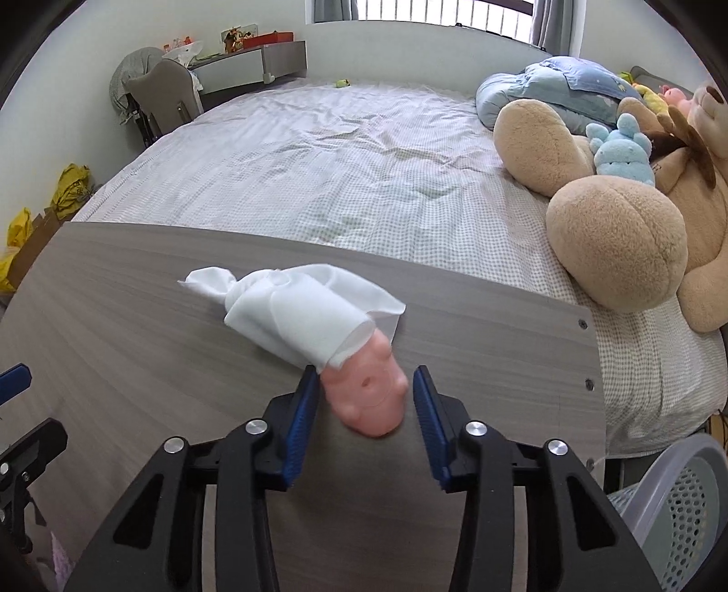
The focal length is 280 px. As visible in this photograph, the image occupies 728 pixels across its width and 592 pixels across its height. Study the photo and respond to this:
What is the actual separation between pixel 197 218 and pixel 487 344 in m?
0.443

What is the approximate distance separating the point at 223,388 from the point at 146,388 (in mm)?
58

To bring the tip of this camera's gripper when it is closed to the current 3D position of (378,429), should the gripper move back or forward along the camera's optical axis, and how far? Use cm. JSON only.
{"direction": "back", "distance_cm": 1.9}

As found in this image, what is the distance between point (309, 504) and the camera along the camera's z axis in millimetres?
101

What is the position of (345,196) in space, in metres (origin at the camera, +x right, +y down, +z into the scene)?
(-0.031, -0.172, 0.397)

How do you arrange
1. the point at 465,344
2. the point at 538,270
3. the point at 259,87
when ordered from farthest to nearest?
the point at 259,87 → the point at 538,270 → the point at 465,344

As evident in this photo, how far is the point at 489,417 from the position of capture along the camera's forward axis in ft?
0.405

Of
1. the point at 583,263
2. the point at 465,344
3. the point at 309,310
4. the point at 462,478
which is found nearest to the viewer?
the point at 462,478

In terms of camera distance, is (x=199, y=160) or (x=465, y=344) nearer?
(x=465, y=344)

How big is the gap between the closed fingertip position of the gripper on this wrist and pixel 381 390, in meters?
0.025

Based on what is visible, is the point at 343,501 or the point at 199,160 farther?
the point at 199,160

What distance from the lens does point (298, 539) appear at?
9.1cm

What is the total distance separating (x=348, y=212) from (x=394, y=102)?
0.731m

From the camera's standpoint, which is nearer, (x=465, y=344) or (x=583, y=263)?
(x=465, y=344)

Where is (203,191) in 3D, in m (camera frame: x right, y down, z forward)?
(-0.304, -0.224, 0.425)

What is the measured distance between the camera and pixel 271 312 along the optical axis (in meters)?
0.100

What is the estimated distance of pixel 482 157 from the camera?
1.733ft

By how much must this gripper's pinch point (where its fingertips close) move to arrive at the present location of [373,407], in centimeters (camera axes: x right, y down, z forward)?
(0.2, 0.1, -2.4)

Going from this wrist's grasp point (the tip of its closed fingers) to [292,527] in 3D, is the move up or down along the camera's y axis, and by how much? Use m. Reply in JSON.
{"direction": "down", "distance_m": 0.059}

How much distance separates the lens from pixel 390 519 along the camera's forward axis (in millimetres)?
97

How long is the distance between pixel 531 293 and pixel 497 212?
0.946ft

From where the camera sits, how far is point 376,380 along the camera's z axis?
0.104 m

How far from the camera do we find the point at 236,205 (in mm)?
391

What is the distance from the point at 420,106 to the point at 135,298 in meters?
0.999

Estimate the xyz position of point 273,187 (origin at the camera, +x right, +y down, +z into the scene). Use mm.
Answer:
(-155, -207, 418)

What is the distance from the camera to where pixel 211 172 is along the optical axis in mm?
471
